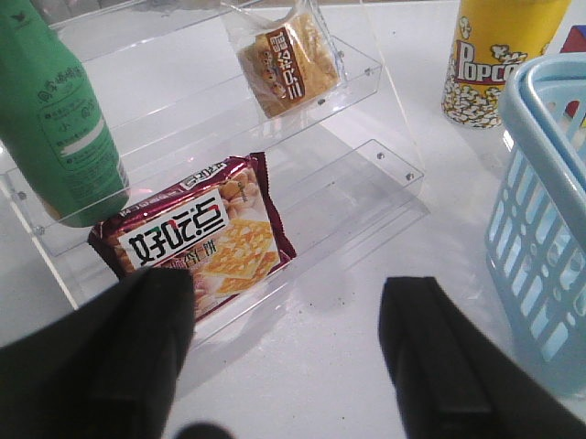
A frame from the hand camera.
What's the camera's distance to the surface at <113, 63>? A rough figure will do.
Looks like 70 cm.
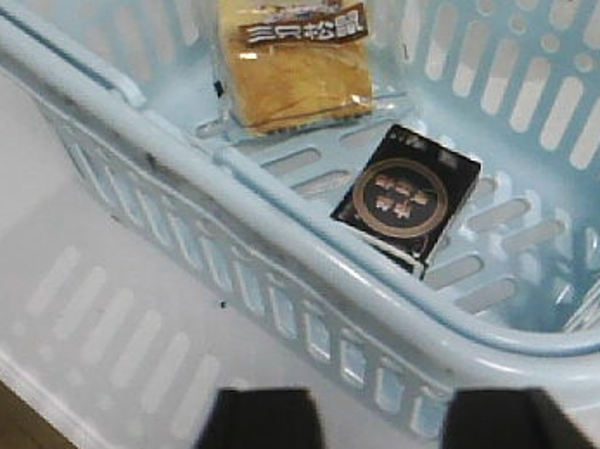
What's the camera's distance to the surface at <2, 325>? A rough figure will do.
Looks like 43 cm.
